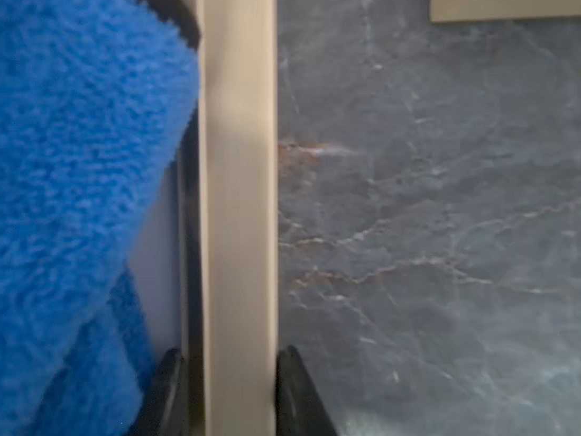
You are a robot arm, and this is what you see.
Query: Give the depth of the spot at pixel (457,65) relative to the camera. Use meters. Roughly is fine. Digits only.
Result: 0.10
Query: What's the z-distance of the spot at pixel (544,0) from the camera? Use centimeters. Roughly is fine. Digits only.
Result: 9
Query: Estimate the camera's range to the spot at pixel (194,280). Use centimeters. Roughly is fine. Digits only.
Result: 9
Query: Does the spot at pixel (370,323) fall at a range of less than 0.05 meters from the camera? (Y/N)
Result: N
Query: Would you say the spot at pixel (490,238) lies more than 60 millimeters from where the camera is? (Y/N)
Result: Y
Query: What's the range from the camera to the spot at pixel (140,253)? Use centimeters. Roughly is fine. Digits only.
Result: 10
